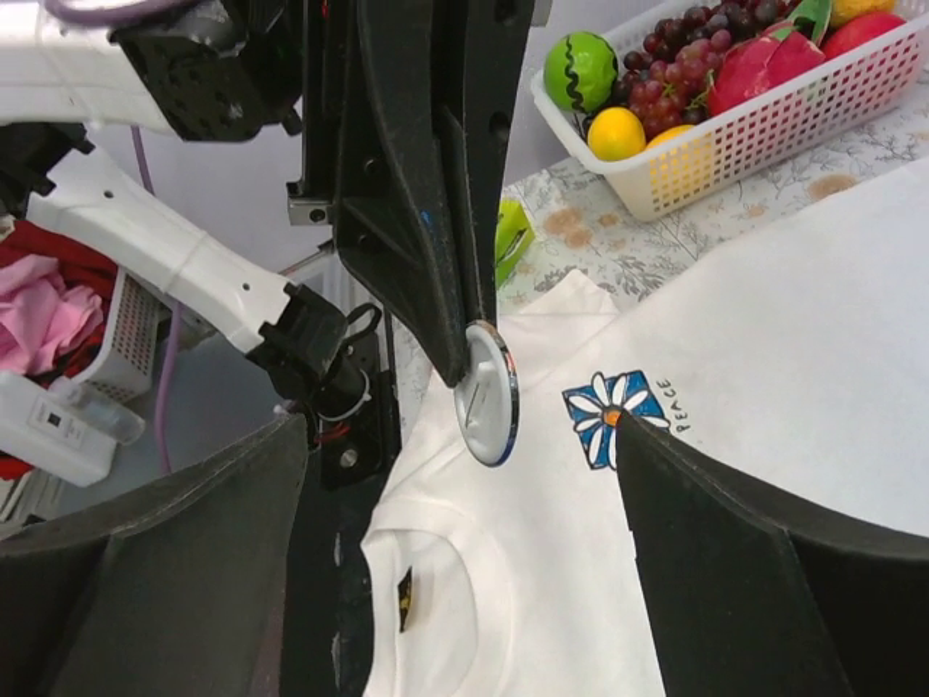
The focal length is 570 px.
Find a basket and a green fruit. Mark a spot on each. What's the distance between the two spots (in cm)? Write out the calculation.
Basket: pixel (121, 369), depth ≈ 75.5 cm
Green fruit: pixel (582, 66), depth ≈ 59.7 cm
Offset in the image plane ≈ 66.7 cm
Depth offset = 75.5 - 59.7 = 15.8 cm
Total distance = √(offset in the image plane² + depth offset²) = √(66.7² + 15.8²) = 68.5 cm
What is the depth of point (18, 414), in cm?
64.6
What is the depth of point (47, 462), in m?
0.68
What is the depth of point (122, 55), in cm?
28.3
